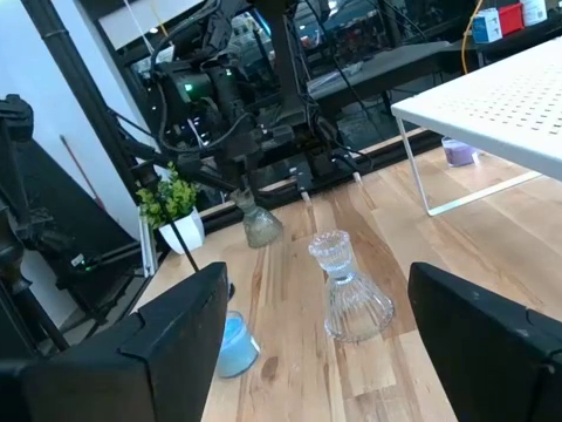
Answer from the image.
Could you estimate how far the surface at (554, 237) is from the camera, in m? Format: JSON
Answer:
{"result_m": 0.367}
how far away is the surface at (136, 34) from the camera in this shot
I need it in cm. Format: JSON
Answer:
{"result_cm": 295.6}
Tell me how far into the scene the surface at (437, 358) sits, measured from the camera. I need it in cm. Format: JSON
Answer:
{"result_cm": 9.0}
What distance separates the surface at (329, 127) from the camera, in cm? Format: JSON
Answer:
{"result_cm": 72.1}
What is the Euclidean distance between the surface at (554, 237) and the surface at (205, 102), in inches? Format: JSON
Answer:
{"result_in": 17.7}
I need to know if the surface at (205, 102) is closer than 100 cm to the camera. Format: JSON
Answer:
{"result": true}
